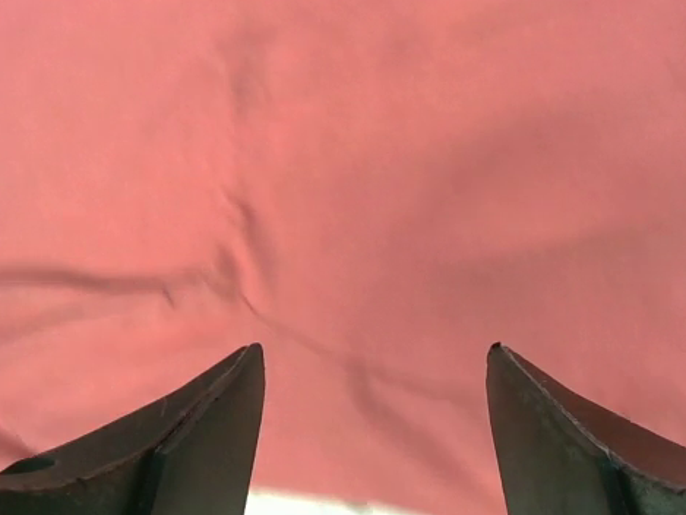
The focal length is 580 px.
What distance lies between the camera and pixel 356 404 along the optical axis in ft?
0.837

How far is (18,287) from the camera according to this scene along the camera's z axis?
0.970ft

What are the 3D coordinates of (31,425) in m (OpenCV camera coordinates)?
(-0.168, 0.091, 0.315)

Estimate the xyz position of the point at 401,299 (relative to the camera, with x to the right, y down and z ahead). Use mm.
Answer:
(24, 17, 238)

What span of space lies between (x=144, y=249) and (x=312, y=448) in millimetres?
120

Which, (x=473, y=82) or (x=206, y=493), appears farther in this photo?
(x=473, y=82)

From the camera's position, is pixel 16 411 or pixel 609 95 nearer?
pixel 609 95

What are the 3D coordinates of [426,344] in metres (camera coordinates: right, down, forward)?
(0.035, 0.037, 0.239)

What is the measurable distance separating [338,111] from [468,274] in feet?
0.269

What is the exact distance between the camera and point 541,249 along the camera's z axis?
0.217 m

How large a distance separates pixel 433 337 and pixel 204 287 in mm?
106

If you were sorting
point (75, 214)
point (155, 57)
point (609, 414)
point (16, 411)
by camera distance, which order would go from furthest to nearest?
point (16, 411), point (75, 214), point (155, 57), point (609, 414)

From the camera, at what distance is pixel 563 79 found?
0.666ft

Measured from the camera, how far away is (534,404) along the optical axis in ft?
0.334

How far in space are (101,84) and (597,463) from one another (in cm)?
25.1

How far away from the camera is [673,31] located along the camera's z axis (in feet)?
0.623

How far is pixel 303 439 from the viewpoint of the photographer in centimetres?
26.7

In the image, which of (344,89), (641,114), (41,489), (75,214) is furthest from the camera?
(75,214)

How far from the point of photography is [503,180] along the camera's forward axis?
21.6 cm

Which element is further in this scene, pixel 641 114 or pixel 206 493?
pixel 641 114

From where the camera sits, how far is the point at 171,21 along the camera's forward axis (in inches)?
9.50

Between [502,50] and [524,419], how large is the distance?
14.6cm

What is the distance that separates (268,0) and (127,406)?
202mm
